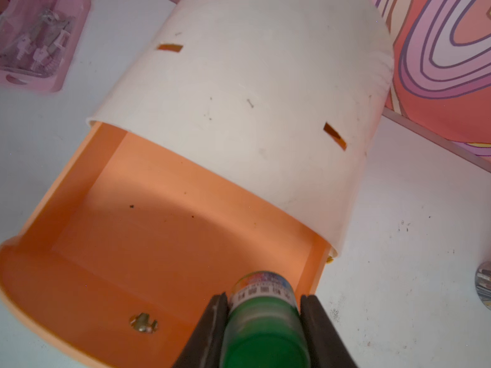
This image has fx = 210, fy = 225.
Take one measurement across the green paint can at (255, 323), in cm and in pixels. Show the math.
Real size ≈ 2.6 cm
Edge pixels: (226, 323), (301, 323)
Size in the image = 301 - 226 = 75 px
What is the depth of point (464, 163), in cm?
43.5
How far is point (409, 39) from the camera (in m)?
0.33
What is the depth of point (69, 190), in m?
0.15
